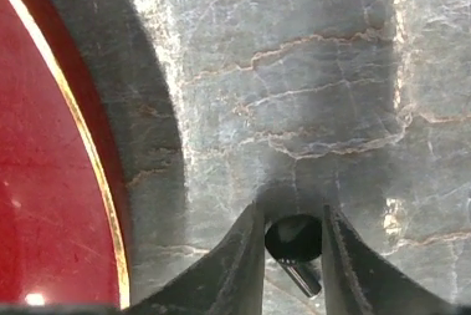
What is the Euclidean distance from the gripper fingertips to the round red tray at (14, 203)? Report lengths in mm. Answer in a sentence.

The distance separating the round red tray from the fingertips is 88 mm.

